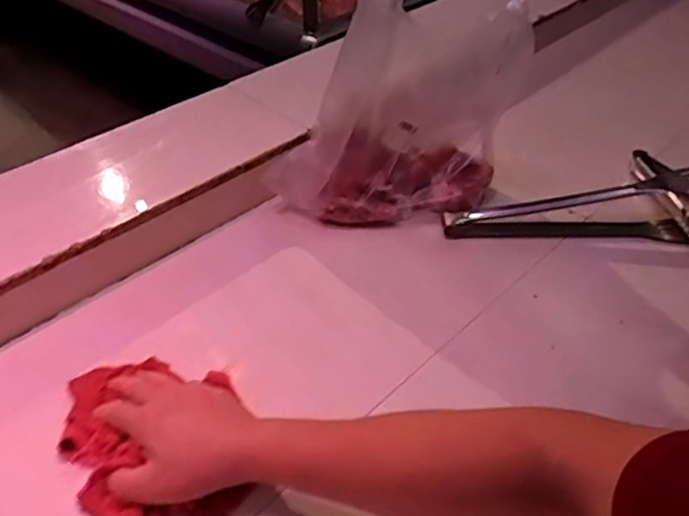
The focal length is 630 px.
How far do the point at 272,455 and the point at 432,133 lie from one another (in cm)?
50.9

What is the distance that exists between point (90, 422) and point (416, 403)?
0.263 meters

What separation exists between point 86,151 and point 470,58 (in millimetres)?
421

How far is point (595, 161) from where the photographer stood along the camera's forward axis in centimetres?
128.3

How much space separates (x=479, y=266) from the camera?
653 millimetres

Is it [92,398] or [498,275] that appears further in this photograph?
[498,275]

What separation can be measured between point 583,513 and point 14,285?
0.478 meters

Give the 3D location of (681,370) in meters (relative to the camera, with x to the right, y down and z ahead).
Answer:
(0.280, 0.094, 0.520)

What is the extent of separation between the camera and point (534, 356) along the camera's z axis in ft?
1.824

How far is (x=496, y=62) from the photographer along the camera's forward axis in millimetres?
614

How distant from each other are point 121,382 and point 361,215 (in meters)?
0.304

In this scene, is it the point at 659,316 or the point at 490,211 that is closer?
the point at 659,316

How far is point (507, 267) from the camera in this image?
0.650 metres

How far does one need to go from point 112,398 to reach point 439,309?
339 mm

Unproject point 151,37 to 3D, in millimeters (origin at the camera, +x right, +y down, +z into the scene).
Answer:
(-509, -582, 1653)

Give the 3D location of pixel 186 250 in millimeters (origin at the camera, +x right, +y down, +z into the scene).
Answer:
(-165, -8, 655)

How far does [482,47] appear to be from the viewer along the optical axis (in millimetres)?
599

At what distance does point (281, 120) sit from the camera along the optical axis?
2.416 ft

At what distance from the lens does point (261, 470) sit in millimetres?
397

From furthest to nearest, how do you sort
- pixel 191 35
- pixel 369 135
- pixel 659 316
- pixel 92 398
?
pixel 191 35 > pixel 369 135 > pixel 659 316 > pixel 92 398

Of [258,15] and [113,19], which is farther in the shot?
[113,19]

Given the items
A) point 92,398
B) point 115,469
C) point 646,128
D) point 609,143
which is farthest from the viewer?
point 609,143

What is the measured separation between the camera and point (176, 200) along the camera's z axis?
0.635m
